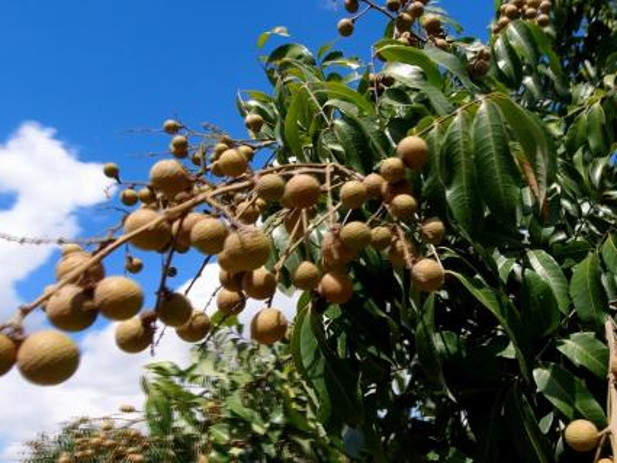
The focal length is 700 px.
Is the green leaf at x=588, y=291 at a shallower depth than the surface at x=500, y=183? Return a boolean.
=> False
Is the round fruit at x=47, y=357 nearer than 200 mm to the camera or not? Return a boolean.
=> False
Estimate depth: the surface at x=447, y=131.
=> 475 mm
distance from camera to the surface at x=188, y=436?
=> 855 mm
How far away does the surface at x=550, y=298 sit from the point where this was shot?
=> 511 mm
